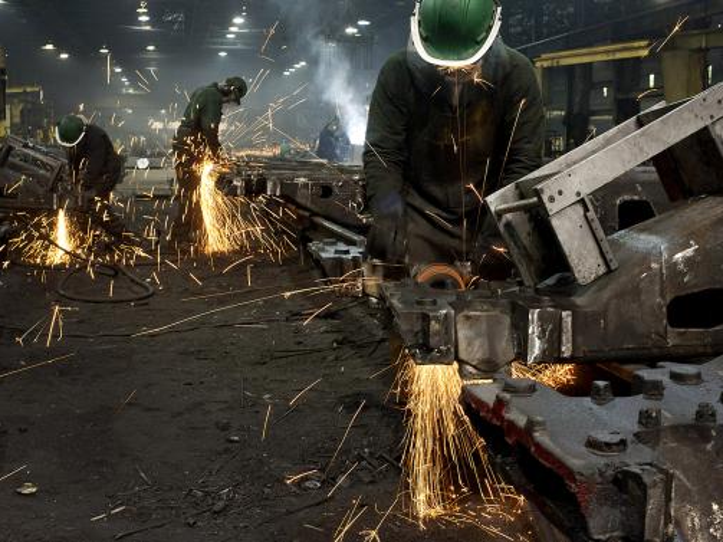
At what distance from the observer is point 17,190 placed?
30.2 feet

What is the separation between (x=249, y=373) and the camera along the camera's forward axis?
5107mm

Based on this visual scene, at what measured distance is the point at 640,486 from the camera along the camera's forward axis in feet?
4.81

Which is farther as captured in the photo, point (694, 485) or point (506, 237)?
point (506, 237)

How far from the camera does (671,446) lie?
1625 millimetres

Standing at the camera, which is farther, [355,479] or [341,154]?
[341,154]

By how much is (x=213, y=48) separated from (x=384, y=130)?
3574 cm

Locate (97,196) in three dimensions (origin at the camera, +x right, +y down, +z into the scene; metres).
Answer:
(-3.02, -0.85, 10.00)

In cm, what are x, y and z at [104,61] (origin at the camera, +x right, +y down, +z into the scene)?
(-1359, -1109, 4625)

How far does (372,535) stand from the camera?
2.89m

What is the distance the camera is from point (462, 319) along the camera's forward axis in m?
2.43

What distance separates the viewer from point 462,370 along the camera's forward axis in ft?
8.02

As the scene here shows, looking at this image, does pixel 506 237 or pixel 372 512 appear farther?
pixel 372 512

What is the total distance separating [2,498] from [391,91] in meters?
2.36

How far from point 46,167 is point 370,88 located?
18571mm

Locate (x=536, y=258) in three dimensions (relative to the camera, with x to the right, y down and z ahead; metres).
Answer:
(0.51, -0.04, 2.55)

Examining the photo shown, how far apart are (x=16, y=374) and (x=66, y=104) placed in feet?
143

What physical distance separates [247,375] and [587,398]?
3388 mm

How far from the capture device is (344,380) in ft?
16.0

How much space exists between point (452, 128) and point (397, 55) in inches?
17.0

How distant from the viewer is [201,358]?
5.48 m

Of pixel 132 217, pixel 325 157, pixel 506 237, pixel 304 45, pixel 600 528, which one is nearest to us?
pixel 600 528

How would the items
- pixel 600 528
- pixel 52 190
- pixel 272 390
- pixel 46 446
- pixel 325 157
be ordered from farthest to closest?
pixel 325 157 → pixel 52 190 → pixel 272 390 → pixel 46 446 → pixel 600 528
